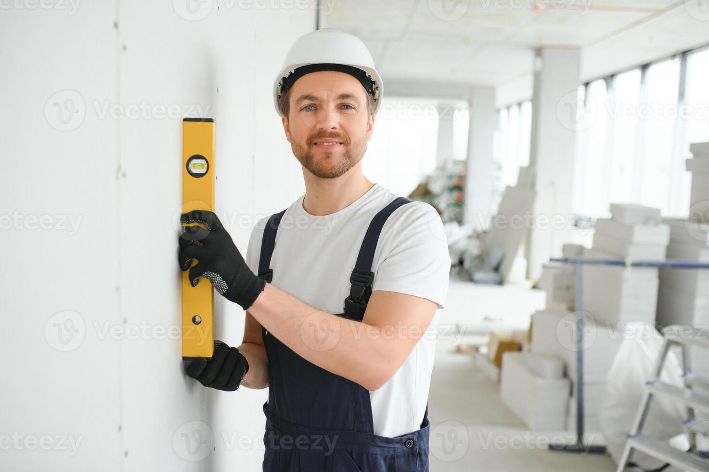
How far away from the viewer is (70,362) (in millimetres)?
849

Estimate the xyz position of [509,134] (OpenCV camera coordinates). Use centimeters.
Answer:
(448, -293, 1576)

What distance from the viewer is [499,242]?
9.26 meters

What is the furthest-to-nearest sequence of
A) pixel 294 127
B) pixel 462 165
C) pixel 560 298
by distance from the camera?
pixel 462 165
pixel 560 298
pixel 294 127

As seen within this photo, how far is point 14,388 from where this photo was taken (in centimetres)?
80

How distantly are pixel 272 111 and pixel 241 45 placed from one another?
0.56 metres

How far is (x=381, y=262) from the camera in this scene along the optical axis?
1.21 meters

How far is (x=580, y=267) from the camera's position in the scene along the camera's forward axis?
3.56m

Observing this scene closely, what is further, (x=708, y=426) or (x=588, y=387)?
(x=588, y=387)

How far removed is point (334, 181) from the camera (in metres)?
1.36

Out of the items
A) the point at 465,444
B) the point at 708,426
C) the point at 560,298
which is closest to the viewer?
the point at 708,426

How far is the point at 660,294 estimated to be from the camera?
4.09m

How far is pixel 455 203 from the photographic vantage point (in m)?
11.7

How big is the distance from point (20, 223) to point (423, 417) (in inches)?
38.5

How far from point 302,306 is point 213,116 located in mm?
515

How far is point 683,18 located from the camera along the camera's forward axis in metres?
5.94

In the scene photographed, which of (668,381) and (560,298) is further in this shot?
(560,298)

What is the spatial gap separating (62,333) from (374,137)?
16633 millimetres

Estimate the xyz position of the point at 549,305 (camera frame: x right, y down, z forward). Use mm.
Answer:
(1551, 552, 4328)

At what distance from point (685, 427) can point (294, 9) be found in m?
3.07

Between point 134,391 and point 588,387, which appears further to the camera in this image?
point 588,387

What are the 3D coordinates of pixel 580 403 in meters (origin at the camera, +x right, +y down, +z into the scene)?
(1.48, 1.09, 3.57)

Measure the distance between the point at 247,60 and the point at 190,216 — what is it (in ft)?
2.46
